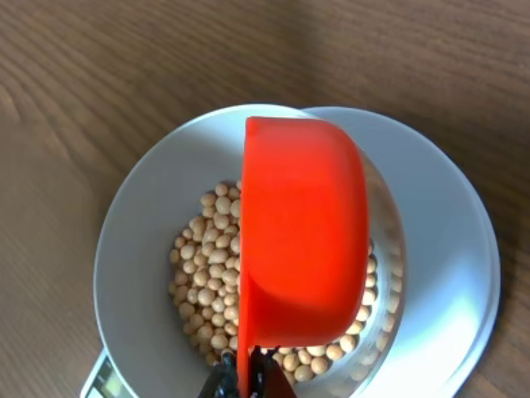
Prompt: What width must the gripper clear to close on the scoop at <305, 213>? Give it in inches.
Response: 1.1 inches

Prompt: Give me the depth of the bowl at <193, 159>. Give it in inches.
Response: 7.2 inches

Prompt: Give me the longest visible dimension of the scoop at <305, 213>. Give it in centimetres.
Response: 5.4 centimetres

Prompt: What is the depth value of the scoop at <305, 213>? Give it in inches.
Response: 3.7 inches

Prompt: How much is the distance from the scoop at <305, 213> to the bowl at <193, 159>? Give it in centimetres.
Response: 9.9 centimetres

